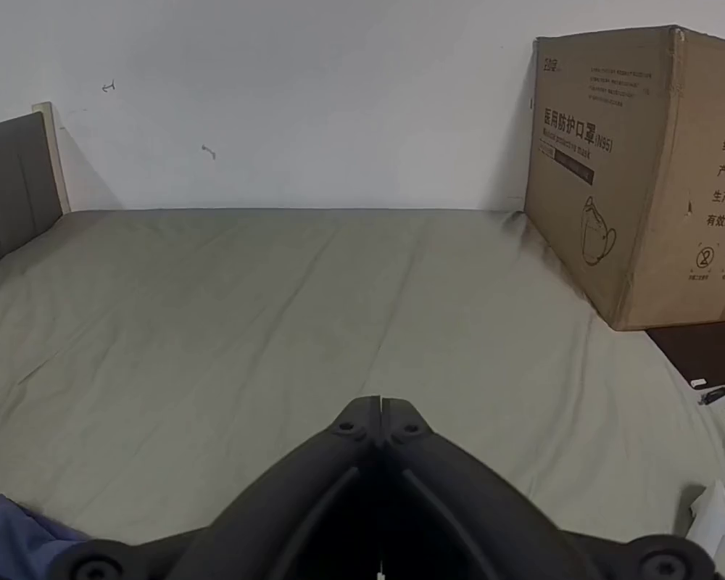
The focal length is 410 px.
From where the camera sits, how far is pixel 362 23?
2.986ft

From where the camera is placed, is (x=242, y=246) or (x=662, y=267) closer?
(x=662, y=267)

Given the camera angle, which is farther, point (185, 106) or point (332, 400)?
point (185, 106)

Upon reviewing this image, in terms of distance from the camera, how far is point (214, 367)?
1.866 ft

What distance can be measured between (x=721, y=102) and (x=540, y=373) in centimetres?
49.3

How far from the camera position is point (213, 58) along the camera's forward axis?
0.972 metres

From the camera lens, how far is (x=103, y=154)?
1128 mm

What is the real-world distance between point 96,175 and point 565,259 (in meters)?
1.417

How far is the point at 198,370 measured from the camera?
0.561 m

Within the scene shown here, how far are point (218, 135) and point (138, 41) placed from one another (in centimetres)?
39.4

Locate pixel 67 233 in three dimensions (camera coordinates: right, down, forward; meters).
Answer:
(-0.884, -0.137, 1.029)

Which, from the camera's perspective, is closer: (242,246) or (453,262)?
(453,262)

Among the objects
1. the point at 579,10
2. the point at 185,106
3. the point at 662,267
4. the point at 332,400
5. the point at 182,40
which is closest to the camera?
the point at 332,400

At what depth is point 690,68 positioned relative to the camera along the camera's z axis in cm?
39.7

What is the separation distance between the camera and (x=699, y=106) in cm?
42.0

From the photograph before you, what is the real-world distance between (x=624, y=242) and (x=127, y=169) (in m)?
1.351

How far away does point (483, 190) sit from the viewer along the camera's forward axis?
1.127 metres

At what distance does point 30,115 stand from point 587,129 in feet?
5.072

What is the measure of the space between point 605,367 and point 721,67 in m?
0.487

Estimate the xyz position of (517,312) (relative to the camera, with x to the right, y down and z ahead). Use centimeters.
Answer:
(26.7, 4.4, 68.4)

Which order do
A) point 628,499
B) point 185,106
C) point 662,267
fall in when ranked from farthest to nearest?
point 185,106 → point 662,267 → point 628,499

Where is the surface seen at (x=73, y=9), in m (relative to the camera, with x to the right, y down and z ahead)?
(-0.934, -0.836, 0.880)

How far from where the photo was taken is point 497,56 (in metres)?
0.930
